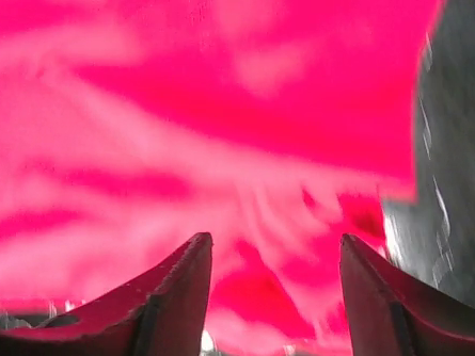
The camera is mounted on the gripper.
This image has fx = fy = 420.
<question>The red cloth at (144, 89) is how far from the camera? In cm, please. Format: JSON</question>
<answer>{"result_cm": 20.4}</answer>
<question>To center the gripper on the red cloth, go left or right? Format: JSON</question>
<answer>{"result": "left"}</answer>
